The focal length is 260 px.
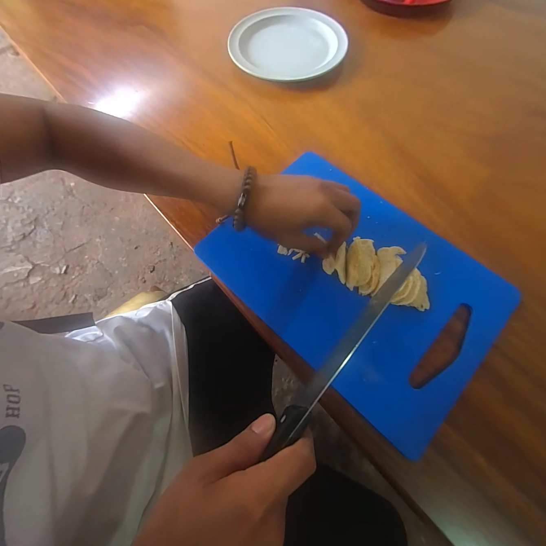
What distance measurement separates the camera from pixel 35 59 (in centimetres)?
49.9

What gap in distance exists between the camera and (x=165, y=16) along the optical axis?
1.801 feet

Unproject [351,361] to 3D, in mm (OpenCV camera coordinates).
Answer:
(87, 98, 283)

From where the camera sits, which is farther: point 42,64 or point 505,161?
point 42,64

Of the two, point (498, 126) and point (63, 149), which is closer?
point (63, 149)

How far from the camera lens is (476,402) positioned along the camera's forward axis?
27.5 centimetres

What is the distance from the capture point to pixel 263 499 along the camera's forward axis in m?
0.156

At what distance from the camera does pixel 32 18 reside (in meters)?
0.550

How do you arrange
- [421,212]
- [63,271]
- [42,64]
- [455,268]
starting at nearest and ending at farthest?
1. [455,268]
2. [421,212]
3. [42,64]
4. [63,271]

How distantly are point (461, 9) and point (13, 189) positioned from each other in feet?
5.897

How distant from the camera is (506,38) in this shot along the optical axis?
0.494 meters

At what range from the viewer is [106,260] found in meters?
1.127

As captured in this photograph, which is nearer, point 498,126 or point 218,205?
point 218,205

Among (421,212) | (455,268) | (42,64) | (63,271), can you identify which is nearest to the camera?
(455,268)

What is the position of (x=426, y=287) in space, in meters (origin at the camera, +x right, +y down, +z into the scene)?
(0.184, 0.017, 0.306)

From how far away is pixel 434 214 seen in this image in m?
0.361

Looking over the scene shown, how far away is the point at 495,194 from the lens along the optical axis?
36.6 cm

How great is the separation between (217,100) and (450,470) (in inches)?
23.83

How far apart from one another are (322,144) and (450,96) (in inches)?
9.59

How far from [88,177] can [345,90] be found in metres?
0.440

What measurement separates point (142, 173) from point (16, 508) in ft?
1.021

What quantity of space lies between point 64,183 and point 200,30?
3.723ft

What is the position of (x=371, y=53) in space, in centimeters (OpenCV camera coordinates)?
(19.1, -42.6, 49.7)
